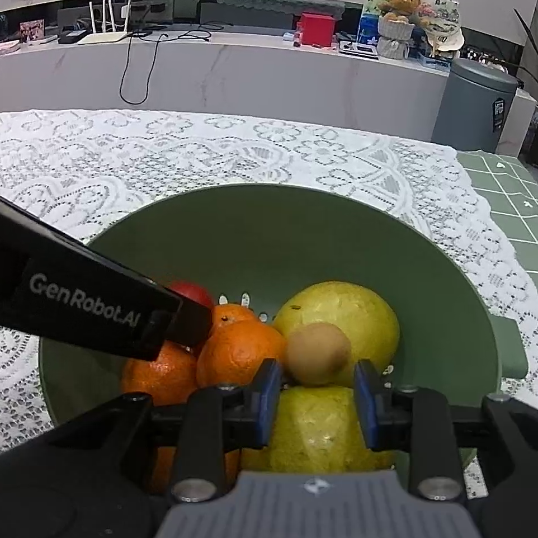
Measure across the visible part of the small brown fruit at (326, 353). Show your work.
Real span ≈ 2.9 cm
Edge pixels: (284, 355), (351, 353)
Apparent span = √((351 − 284)² + (355 − 353)²) = 67 px
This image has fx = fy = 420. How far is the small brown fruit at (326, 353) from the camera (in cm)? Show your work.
Distance from the camera = focal length × real span / apparent span = 420 × 2.9 / 67 = 18.2 cm
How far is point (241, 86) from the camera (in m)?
1.44
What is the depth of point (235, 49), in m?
1.35
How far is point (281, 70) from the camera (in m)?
1.40
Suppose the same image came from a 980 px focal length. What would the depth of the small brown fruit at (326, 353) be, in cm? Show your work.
Distance from the camera = focal length × real span / apparent span = 980 × 2.9 / 67 = 42.4 cm
